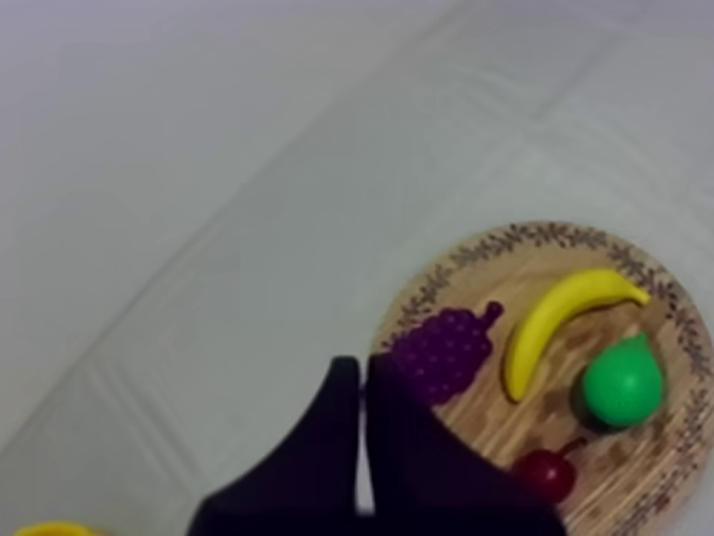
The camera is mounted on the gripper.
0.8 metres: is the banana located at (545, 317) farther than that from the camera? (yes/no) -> No
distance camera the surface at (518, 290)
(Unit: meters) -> 0.511
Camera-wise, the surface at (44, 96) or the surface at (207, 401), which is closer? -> surface at (44, 96)
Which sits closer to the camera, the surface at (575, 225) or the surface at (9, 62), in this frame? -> surface at (9, 62)
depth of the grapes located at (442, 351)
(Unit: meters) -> 0.450
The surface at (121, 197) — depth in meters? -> 0.511
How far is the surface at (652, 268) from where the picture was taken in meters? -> 0.483
